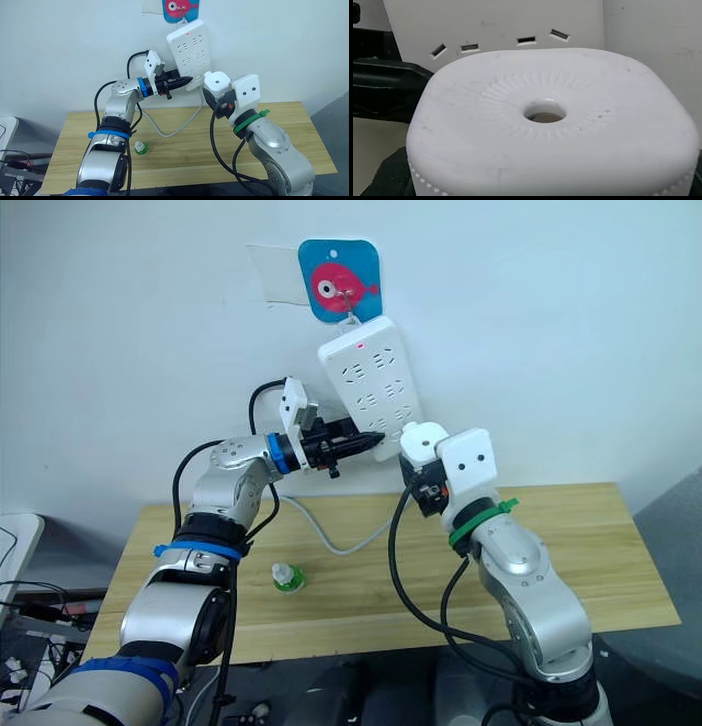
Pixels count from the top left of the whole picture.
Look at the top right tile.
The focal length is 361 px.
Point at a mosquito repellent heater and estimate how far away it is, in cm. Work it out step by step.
Pixel: (551, 133)
Opposite edges: (415, 190), (691, 190)
Apparent size = 691 − 415 = 276 px
Real size ≈ 5.2 cm
Distance = focal length × real size ÷ apparent size = 361 × 5.2 ÷ 276 = 6.8 cm
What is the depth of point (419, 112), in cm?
7.5
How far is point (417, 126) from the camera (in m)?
0.070
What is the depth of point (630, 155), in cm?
6.2
